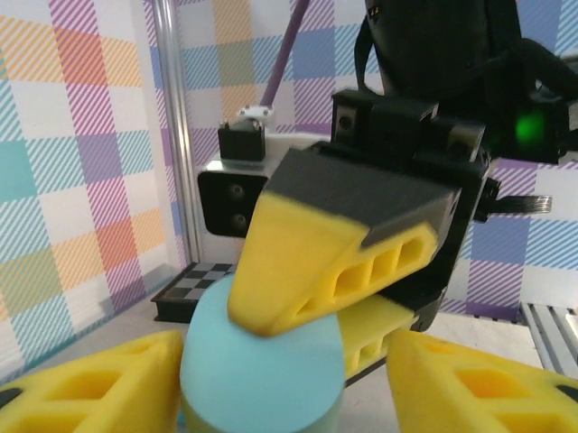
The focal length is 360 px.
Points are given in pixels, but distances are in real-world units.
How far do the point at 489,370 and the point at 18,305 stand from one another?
0.68 meters

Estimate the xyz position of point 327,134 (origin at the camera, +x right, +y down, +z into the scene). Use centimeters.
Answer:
(8.9, -17.0, 72.7)

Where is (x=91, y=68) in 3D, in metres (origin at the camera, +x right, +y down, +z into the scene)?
(-0.353, -0.275, 0.645)

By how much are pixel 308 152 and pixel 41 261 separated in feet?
2.04

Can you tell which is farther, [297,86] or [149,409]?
[297,86]

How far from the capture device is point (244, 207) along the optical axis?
18.3cm

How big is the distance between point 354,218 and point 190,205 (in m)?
0.83

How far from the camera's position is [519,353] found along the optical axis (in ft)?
1.71

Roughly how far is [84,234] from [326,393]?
687 mm

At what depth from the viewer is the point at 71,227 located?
63.0cm

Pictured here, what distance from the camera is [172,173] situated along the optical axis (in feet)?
2.84

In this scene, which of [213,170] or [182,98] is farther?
[182,98]

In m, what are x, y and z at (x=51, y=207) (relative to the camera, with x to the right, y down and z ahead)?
(-0.393, -0.018, 0.595)

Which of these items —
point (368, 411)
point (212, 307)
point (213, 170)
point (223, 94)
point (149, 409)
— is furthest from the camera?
point (223, 94)

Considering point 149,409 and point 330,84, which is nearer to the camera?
point 149,409

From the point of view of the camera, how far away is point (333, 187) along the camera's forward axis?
106 millimetres

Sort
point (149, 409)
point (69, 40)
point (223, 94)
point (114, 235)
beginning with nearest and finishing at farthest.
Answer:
point (149, 409)
point (69, 40)
point (114, 235)
point (223, 94)

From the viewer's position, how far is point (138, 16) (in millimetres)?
732

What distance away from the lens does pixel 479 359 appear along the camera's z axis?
0.07 meters

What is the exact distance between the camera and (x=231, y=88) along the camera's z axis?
2.563 feet

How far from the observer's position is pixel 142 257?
790 mm

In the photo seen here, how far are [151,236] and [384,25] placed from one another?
2.425ft

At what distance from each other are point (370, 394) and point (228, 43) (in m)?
0.71
